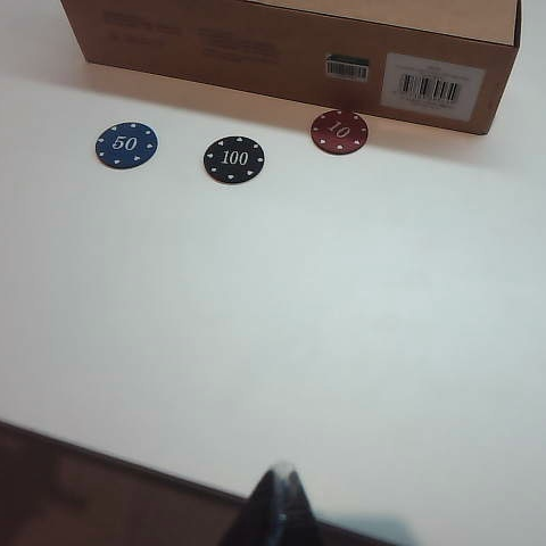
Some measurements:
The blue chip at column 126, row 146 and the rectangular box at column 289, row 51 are 12.0 cm apart.
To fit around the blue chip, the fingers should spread 3.9 cm.
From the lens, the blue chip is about 33.4 cm away.
